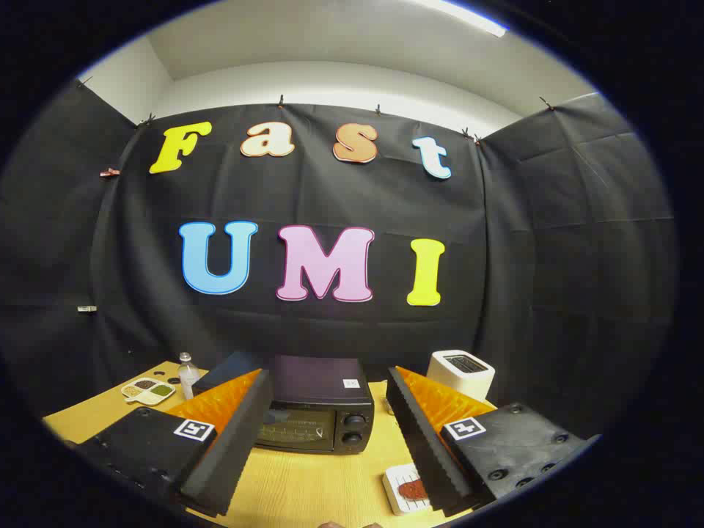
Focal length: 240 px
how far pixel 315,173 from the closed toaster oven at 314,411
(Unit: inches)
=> 36.7
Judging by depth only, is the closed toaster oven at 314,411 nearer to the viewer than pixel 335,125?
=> yes
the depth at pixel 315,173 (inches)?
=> 36.3
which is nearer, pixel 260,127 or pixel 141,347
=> pixel 141,347
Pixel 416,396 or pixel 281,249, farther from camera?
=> pixel 281,249
